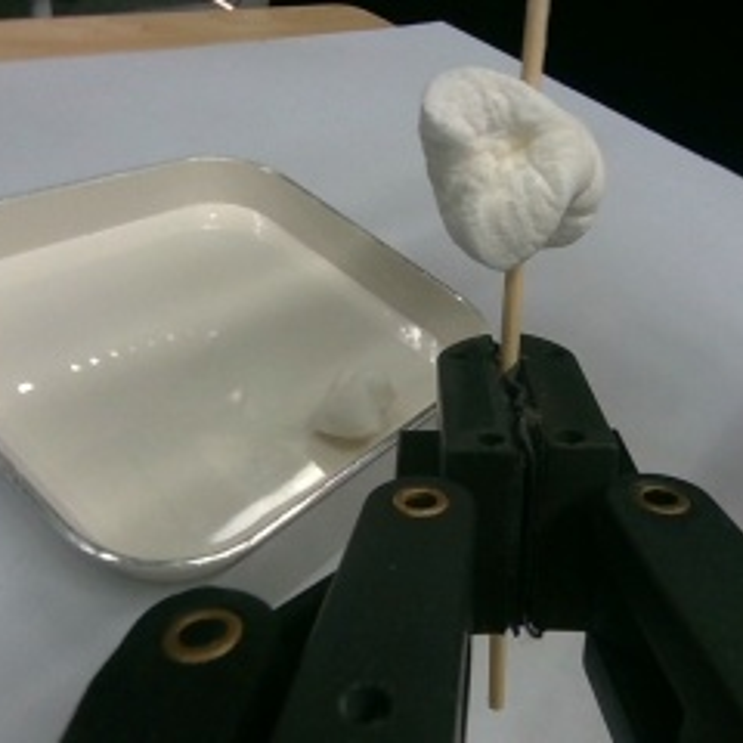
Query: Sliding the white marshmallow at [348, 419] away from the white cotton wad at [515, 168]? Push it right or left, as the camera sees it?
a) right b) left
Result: b)
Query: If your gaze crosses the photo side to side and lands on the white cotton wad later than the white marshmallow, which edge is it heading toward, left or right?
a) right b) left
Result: a)
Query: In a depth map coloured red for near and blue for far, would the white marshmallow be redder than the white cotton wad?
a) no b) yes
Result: a)
